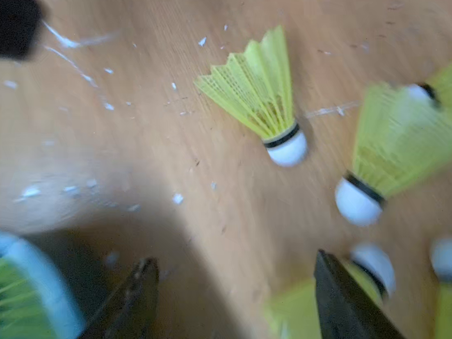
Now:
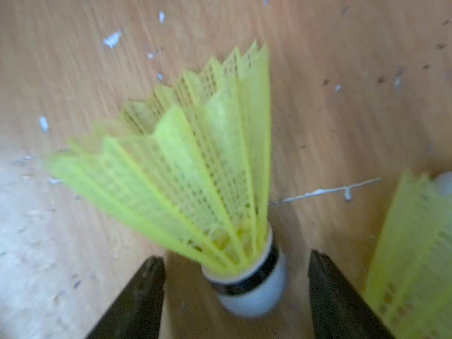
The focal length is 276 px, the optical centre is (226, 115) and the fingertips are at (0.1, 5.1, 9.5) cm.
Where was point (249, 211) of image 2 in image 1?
[282, 95]
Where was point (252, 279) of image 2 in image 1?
[284, 138]
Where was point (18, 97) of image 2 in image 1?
[161, 74]
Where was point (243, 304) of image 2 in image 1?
[279, 154]
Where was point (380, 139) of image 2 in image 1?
[356, 79]
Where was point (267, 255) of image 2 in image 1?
[293, 127]
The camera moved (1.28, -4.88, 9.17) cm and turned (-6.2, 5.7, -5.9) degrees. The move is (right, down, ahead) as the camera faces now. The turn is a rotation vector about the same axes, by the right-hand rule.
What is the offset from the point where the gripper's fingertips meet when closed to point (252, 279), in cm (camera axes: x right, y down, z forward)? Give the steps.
In image 1: (284, 138)
Lens distortion: small
With the camera's turn undone = (284, 138) rotated by (6.2, -5.7, 5.9) degrees = (255, 112)
Shift in y = 112 − 279 = -167 px
Pixels from centre = 112 − 115 = -3 px
Depth = (focal length × move down − pixels from centre × move ahead) ÷ shift = (276 × (-4.88) − (-3) × 9.17) ÷ (-167) = (-1346.88 − (-27.51)) ÷ (-167) = -1319.37 ÷ (-167) = 7.9 cm
Right of the camera ≈ 0.8 cm
Down from the camera ≈ 4.4 cm
Offset = (right, down, depth) − fingertips = (0.8, 4.4, 7.9) − (0.1, 5.1, 9.5) = (0.7, -0.7, -1.6) cm
Between the fingers? maybe
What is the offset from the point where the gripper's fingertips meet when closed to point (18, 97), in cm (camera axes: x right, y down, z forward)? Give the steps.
In image 1: (161, 74)
Lens distortion: small
With the camera's turn undone = (161, 74) rotated by (6.2, -5.7, 5.9) degrees = (136, 33)
Shift in x = 136 − 18 = 118 px
Pixels from centre = 136 − 226 = -90 px
Depth = (focal length × move right − pixels from centre × move ahead) ÷ shift = (276 × 1.28 − (-90) × 9.17) ÷ 118 = (353.28 − (-825.3)) ÷ 118 = 1178.58 ÷ 118 = 10.0 cm
Right of the camera = (x − centre x) × depth ÷ focal length = (18 − 226) × 10.0 ÷ 276 = -7.5 cm
Down from the camera = (y − centre y) × depth ÷ focal length = (97 − 115) × 10.0 ÷ 276 = -0.7 cm
Offset = (right, down, depth) − fingertips = (-7.5, -0.7, 10.0) − (0.1, 5.1, 9.5) = (-7.6, -5.8, 0.5) cm
Between the fingers? no
